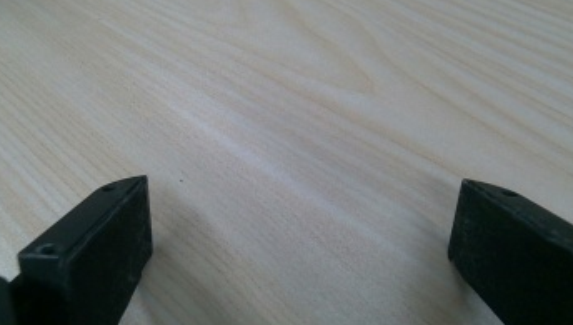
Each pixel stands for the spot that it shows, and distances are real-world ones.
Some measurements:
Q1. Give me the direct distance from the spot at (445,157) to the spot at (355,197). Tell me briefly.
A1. My estimate is 3.4 centimeters.

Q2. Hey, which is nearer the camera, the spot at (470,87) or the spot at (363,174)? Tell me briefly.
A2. The spot at (363,174) sits closer.

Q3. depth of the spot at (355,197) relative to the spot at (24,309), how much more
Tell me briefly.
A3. Something like 6.0 centimeters.

